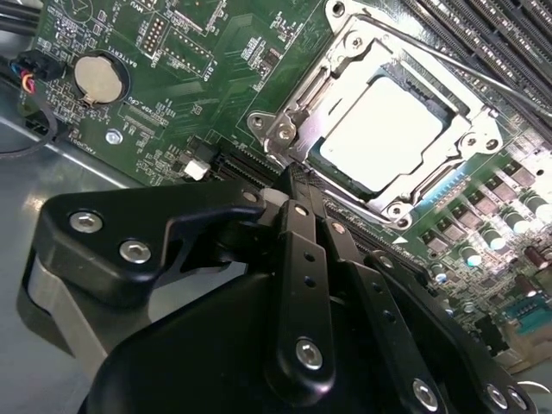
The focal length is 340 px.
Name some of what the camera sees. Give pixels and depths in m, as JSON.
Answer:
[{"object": "cpu cover", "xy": [483, 129], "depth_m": 0.153}, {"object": "motherboard", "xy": [185, 86], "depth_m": 0.150}]

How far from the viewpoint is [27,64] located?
0.437 feet

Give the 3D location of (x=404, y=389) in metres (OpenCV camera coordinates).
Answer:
(0.024, 0.034, 0.063)

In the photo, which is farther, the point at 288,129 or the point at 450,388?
the point at 288,129

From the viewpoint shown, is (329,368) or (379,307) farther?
(379,307)

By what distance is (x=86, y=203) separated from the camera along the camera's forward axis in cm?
7.5

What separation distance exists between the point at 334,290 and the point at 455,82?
0.10 m

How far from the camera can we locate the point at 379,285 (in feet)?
0.31

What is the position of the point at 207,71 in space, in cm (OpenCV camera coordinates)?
(-2.9, -5.8, 14.6)

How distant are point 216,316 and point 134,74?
4.81 inches

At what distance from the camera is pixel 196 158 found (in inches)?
5.93

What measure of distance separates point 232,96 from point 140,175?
0.07m

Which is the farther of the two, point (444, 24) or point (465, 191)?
point (465, 191)

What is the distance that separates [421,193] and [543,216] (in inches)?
2.47

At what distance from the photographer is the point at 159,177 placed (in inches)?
6.89

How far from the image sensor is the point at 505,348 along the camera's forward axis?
0.20m

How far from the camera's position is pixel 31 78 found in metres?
0.13

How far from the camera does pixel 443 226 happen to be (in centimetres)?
18.0
